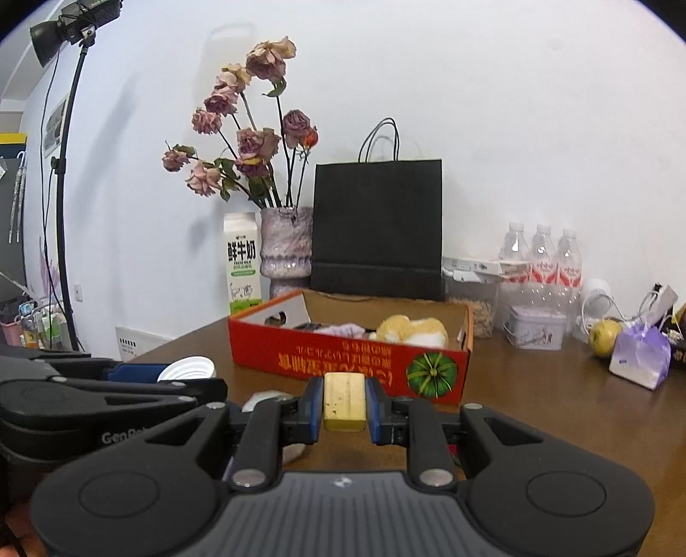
Relative to the camera, the yellow block at pixel (344, 401) sits at a depth of 11.4 cm.
In this photo, of the spot at pixel (411, 244) and the spot at pixel (235, 118), the more distant one is the spot at pixel (235, 118).
From the viewpoint of this photo, the spot at pixel (311, 94) is 64.9 cm away.
